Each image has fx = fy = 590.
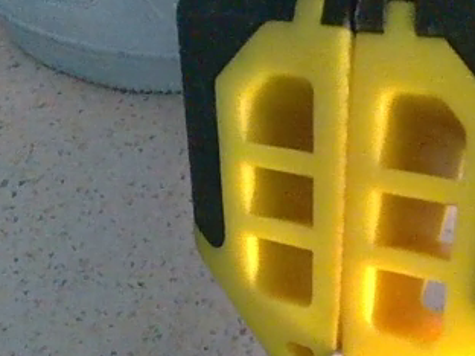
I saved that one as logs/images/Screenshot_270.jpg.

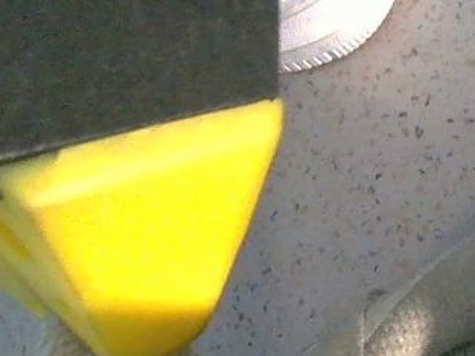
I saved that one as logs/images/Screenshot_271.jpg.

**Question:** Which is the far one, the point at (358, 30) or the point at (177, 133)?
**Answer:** the point at (358, 30)

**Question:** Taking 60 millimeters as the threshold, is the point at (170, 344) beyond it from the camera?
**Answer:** yes

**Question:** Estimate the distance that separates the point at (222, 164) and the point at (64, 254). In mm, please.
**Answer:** around 20 millimeters

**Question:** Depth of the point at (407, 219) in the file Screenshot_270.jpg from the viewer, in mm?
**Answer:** around 79 millimeters

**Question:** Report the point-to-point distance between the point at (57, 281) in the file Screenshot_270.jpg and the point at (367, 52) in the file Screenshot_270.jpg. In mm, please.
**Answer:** around 223 millimeters

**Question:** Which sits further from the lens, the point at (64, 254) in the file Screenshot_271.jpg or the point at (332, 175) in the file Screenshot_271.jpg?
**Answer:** the point at (332, 175) in the file Screenshot_271.jpg

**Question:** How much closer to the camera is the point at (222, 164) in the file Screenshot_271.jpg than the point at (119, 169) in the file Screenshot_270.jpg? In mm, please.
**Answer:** 221 millimeters

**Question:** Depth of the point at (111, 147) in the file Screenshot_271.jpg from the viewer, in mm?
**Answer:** around 64 millimeters

